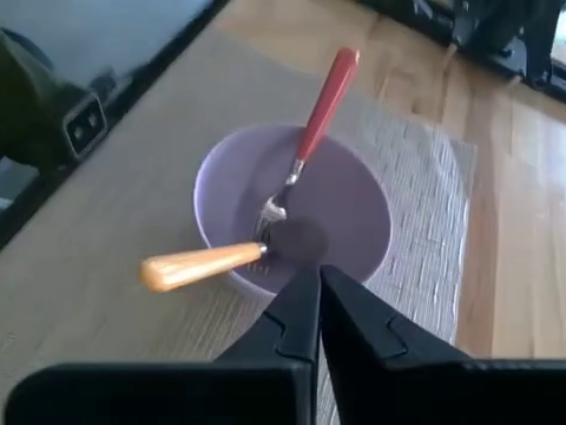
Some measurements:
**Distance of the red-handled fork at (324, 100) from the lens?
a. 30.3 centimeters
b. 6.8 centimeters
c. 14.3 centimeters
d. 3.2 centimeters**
a

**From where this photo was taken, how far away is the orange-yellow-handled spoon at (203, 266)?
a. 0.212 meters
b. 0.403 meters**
a

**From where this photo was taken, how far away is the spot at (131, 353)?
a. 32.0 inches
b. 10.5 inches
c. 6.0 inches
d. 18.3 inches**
b

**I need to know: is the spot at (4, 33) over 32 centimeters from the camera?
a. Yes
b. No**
a

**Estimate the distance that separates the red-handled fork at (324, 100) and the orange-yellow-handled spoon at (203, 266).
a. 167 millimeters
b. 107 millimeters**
a

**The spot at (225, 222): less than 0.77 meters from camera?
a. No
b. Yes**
b

